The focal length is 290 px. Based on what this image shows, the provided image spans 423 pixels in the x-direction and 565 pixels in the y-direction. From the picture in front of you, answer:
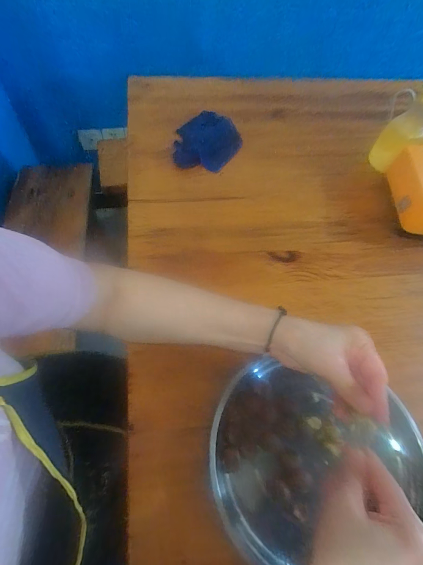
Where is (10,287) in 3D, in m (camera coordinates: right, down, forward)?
(-0.170, 0.004, 0.244)

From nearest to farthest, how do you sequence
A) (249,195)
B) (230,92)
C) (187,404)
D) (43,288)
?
1. (43,288)
2. (187,404)
3. (249,195)
4. (230,92)

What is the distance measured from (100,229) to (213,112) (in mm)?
719

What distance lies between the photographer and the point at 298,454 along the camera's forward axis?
0.340 meters

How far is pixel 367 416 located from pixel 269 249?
10.74 inches

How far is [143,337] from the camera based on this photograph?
1.183 ft

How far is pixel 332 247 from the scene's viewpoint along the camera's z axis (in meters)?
0.502

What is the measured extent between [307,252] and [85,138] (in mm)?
1011

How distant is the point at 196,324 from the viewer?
0.350 metres

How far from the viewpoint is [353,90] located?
29.77 inches

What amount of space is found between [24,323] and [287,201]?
0.458 metres

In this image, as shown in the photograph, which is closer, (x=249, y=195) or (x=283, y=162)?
(x=249, y=195)

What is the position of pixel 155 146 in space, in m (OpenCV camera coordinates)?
(-0.110, -0.266, 0.568)

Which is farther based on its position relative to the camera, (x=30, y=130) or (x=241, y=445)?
(x=30, y=130)

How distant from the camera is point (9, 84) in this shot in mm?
960

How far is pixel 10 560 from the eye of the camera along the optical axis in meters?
0.238

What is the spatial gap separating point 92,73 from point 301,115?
2.634 feet

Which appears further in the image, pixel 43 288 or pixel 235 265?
pixel 235 265

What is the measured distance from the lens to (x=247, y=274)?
0.459m

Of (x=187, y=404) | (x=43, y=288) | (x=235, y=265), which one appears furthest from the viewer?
(x=235, y=265)

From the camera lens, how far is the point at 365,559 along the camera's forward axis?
21.8cm

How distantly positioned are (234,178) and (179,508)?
1.652 ft

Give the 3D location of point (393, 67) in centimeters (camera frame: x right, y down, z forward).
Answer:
(77.5, -91.9, 126.2)
